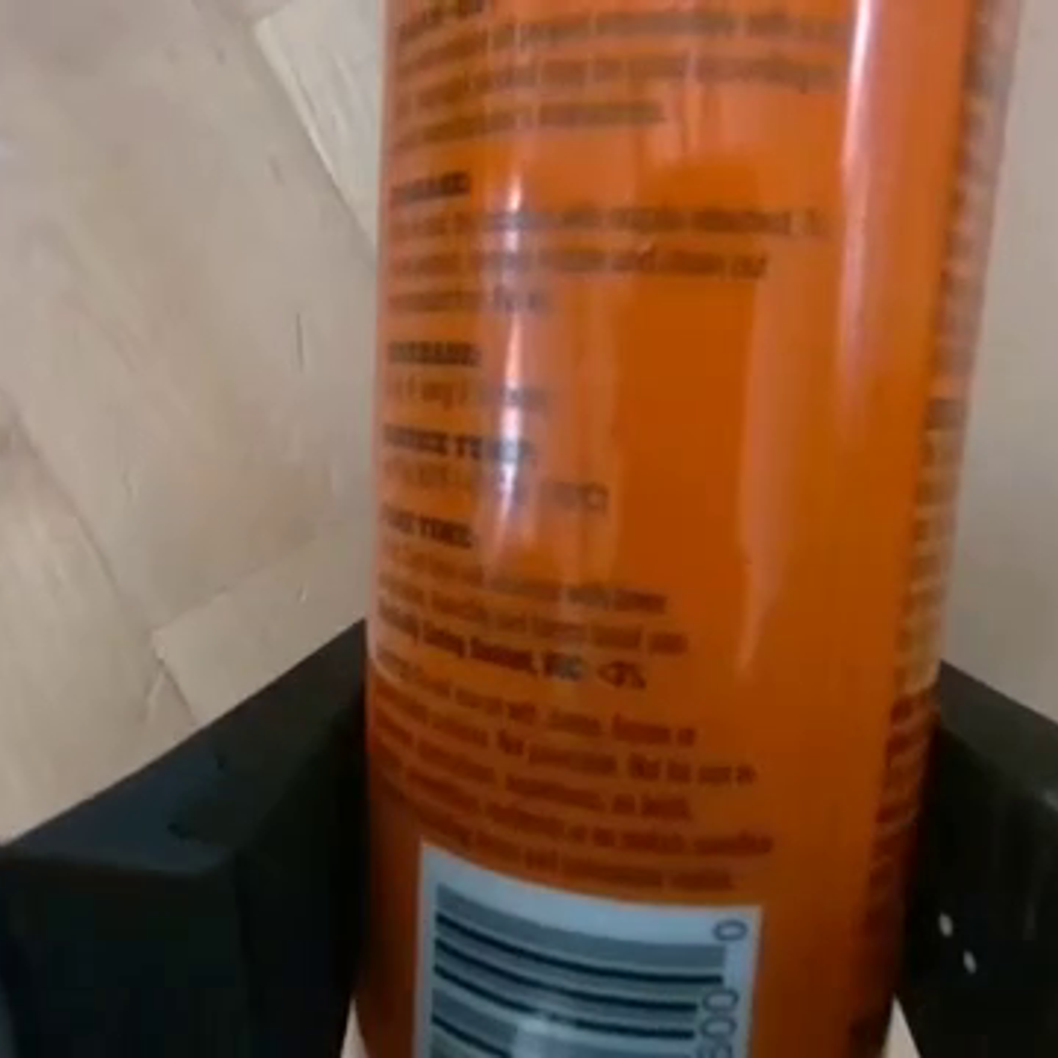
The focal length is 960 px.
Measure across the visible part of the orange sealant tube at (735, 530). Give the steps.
Actual size ≈ 4.1 cm
Endpoints: (380, 520), (947, 536)
Apparent size = sqrt((947 - 380)^2 + (536 - 520)^2) = 567 px
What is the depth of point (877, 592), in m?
0.064
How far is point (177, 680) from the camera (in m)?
0.108
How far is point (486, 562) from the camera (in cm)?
6.4
